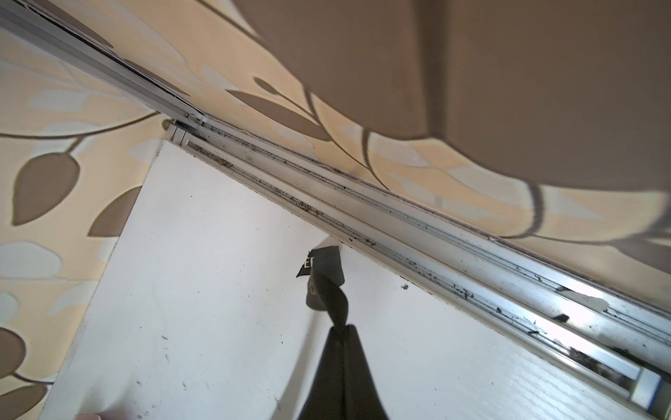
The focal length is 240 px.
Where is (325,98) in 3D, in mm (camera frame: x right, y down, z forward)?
(-10, -54, 130)

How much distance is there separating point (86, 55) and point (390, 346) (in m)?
0.50

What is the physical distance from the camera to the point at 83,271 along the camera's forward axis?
1.346ft

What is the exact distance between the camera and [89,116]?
35.2 centimetres

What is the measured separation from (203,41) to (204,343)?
31.1 cm

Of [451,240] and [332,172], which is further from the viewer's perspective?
[332,172]

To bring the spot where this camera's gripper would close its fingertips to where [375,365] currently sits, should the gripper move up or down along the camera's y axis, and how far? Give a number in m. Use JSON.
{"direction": "down", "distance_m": 0.087}

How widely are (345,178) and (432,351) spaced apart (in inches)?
7.89

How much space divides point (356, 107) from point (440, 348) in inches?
7.57

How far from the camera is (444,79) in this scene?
7.3cm

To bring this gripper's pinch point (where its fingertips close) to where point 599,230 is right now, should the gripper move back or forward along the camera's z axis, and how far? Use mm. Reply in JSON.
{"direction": "forward", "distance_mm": 24}

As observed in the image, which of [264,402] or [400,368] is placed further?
[264,402]

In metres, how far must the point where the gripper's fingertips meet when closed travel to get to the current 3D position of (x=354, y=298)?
0.14

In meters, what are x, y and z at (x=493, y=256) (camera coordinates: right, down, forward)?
(0.151, 0.049, 0.237)

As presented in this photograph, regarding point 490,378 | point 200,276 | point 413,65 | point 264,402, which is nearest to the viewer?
point 413,65

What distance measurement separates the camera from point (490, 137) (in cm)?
9.0

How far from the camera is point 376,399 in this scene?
6.1 centimetres

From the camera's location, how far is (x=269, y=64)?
123mm

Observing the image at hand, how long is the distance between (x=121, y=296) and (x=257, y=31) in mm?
468

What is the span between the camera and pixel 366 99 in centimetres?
10.8

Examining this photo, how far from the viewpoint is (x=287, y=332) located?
0.25 metres

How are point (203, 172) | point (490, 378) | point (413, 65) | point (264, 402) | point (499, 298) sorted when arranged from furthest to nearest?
point (203, 172) → point (264, 402) → point (499, 298) → point (490, 378) → point (413, 65)

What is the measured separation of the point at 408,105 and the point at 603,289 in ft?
0.81

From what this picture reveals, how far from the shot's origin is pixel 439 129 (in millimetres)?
103

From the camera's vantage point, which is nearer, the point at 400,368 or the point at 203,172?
the point at 400,368

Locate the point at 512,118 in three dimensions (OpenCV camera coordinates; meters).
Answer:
(0.054, -0.025, 0.075)

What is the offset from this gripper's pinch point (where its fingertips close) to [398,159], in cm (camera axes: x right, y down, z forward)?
(4.0, -8.0, 7.1)
